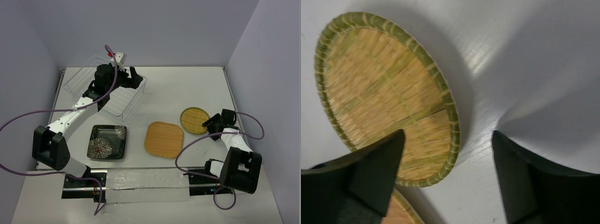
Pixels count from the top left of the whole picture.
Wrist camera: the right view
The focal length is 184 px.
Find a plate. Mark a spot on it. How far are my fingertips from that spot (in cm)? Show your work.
Where the fingertips would meet: at (447, 133), depth ≈ 14.9 cm
Plate: at (380, 89), depth ≈ 17.3 cm
Forward = object depth − fingertip depth = 17.3 − 14.9 = 2.4 cm
Right of the fingertips ≈ -6.4 cm
Down from the fingertips ≈ -3.9 cm
Total distance = √(forward² + right² + down²) = √(2.4² + (-6.4)² + (-3.9)²) = 7.9 cm
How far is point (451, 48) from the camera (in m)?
0.137
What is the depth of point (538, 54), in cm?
11.4
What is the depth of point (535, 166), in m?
0.076
